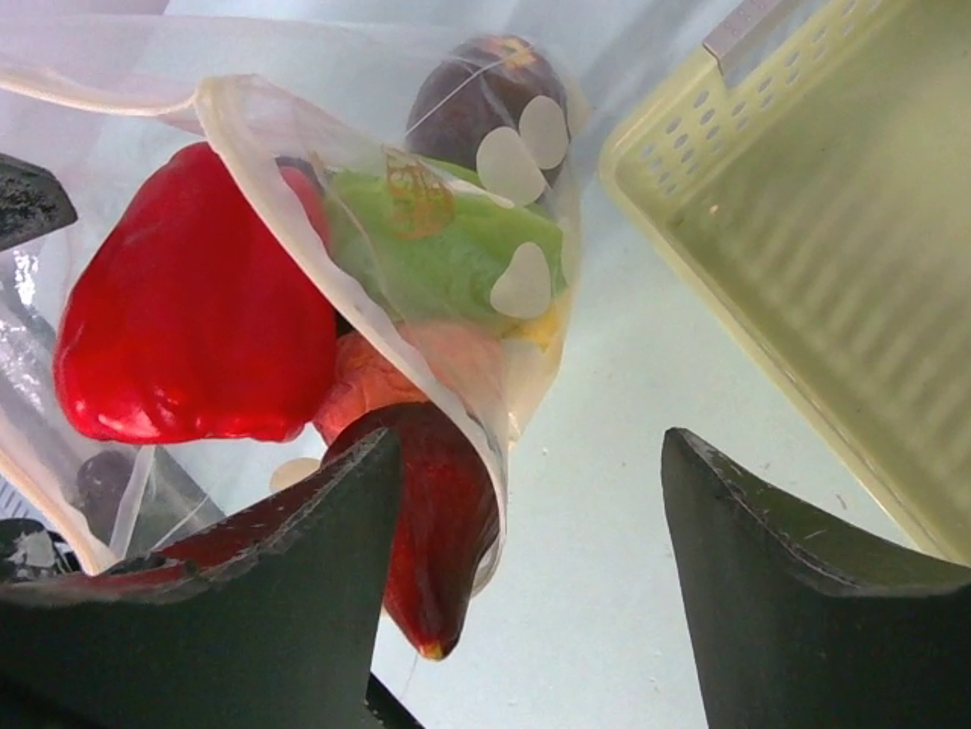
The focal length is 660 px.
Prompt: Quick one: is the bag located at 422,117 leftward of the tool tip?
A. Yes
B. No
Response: A. Yes

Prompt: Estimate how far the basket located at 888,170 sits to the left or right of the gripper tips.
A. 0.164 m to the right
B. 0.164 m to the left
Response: A. 0.164 m to the right

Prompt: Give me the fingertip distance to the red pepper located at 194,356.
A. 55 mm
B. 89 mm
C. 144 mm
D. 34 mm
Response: B. 89 mm

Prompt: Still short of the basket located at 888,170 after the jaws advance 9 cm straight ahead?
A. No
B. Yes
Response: B. Yes

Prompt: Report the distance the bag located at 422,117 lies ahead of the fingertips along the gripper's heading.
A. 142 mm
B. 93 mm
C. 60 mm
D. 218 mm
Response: A. 142 mm

